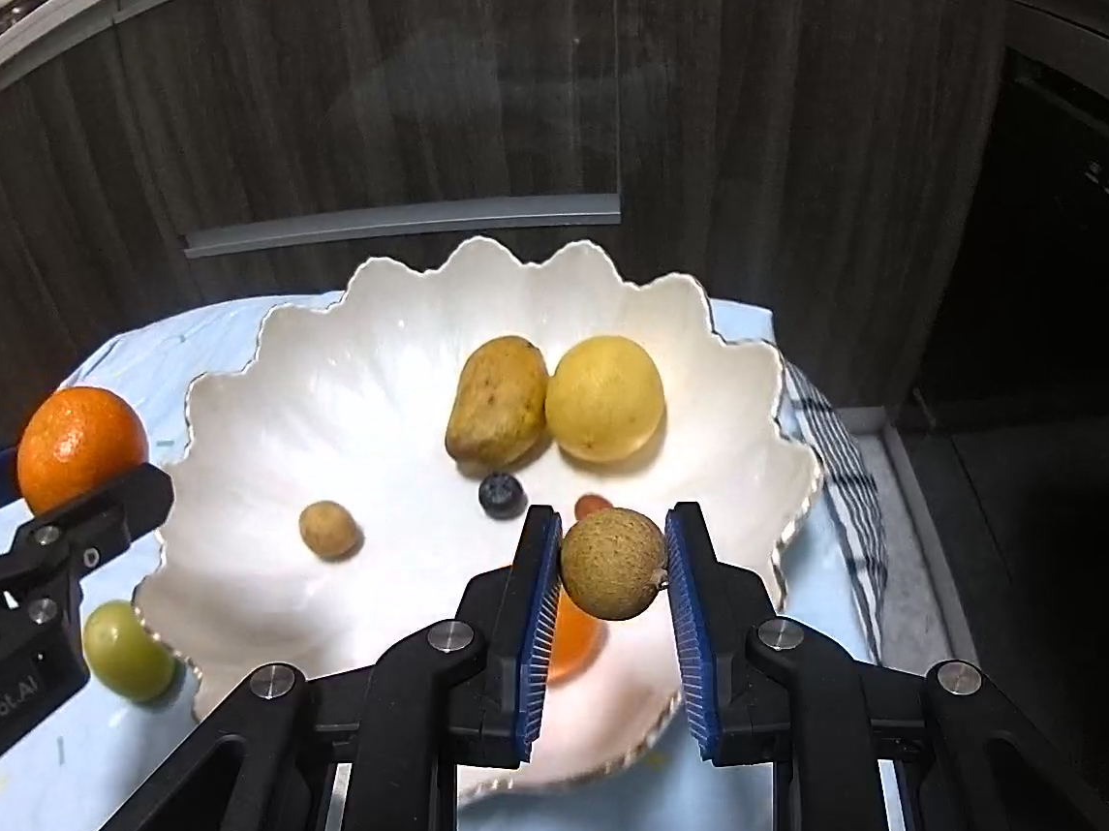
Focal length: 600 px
(1) If x were measured rightward from the left edge, which of the bowl at (341,403) and the image centre would have the higher x, the object or the centre?
Solution: the centre
(2) With x increasing rightward, is the step dx from the image centre to the bowl at (341,403) positive?
Solution: no
